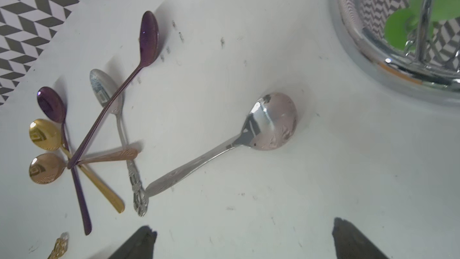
Q1. From the camera's view, which side of the silver spoon at (269, 125) faces away from the gold spoon at (45, 135), left or right, so a sideways reach there won't hit the gold spoon at (45, 135)?
A1. right

Q2. Measuring horizontal pixel position from the image's left edge, is the dark purple spoon at (148, 35) nearer to that edge than the silver spoon at (269, 125)?
A2. yes

Q3. Putting the dark purple spoon at (148, 35) and the gold spoon at (45, 135) in a lunchbox without changing their sideways order in the image, on which side does the dark purple spoon at (148, 35) end up: left or right?
A3. right

Q4. If this scene were split into depth-ordered layers for compositing, would the layer for the silver spoon at (269, 125) sit above the layer for the gold spoon at (45, 135)?
A4. yes

Q5. With y measured upward from the image's bottom edge, which of the gold spoon at (45, 135) or the dark purple spoon at (148, 35) comes first when sorting by y ascending?
A5. the gold spoon

